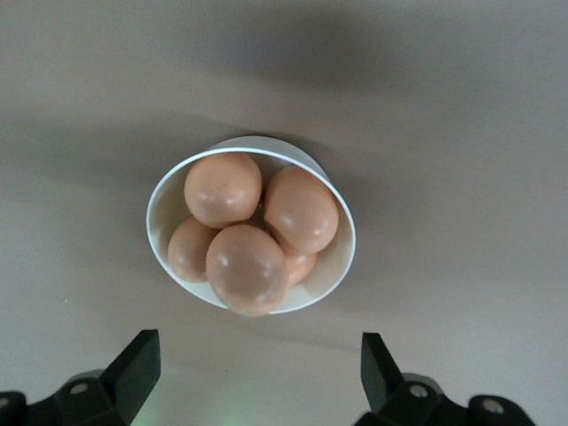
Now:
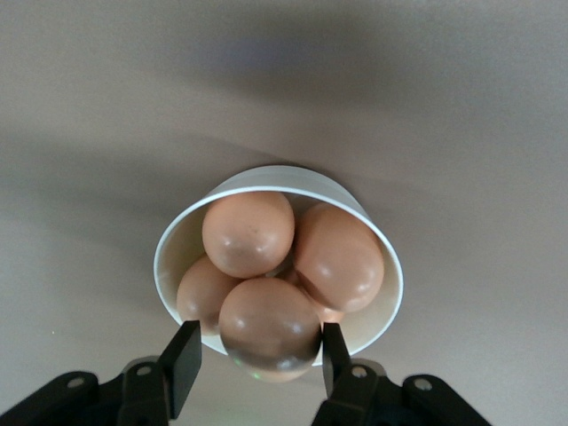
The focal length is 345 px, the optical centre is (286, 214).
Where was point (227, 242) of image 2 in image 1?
[203, 196]
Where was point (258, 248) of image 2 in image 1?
[229, 200]
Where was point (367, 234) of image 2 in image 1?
[322, 188]
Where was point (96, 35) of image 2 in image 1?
[91, 30]
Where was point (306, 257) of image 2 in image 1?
[272, 209]
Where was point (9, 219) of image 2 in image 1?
[24, 195]
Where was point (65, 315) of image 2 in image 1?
[76, 282]
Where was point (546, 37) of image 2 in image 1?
[462, 17]
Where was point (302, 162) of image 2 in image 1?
[270, 133]
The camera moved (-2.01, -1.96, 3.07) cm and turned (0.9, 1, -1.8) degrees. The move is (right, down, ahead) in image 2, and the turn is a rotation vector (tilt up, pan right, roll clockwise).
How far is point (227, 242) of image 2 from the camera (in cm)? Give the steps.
Match in image 1: (203, 196)
Lens distortion: small
Without the rotation = (203, 196) rotated by (-0.9, -1, 1.8) degrees = (197, 199)
Parallax in y = 199 - 242 = -43 px
Pixels from centre = 199 - 214 = -15 px
Depth = (focal length * move down - pixels from centre * move ahead) / parallax = (345 * (-1.96) - (-15) * 3.07) / (-43) = (-676.2 - (-46.05)) / (-43) = -630.15 / (-43) = 14.7 cm
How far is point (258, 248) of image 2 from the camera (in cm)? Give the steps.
Match in image 1: (229, 200)
Lens distortion: small
Without the rotation = (229, 200) rotated by (-0.9, -1, 1.8) degrees = (223, 204)
Parallax in y = 204 - 248 = -44 px
Pixels from centre = 204 - 214 = -10 px
Depth = (focal length * move down - pixels from centre * move ahead) / parallax = (345 * (-1.96) - (-10) * 3.07) / (-44) = (-676.2 - (-30.7)) / (-44) = -645.5 / (-44) = 14.7 cm
